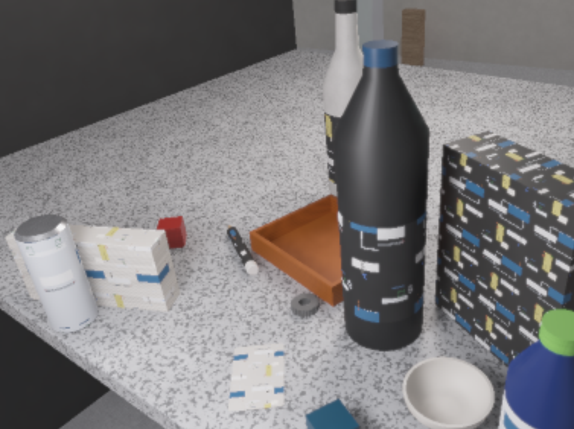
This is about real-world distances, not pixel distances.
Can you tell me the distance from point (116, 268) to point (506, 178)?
44.3 centimetres

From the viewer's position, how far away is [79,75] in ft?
4.038

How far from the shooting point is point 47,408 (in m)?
1.399

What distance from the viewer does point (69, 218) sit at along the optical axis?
0.906 metres

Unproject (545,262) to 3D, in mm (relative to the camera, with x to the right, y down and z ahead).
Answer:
(218, 40, 447)

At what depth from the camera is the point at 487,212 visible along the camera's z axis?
0.497 metres

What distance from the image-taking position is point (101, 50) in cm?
125.2

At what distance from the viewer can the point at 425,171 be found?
493 mm

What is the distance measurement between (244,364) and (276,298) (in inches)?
4.31

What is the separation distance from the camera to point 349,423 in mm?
477

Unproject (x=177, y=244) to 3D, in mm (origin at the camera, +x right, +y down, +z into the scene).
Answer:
(-153, 42, 793)

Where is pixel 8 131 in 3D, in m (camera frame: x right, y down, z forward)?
(-0.552, -0.166, 1.152)

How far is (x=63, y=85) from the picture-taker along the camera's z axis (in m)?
1.210

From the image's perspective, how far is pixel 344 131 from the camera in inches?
18.95
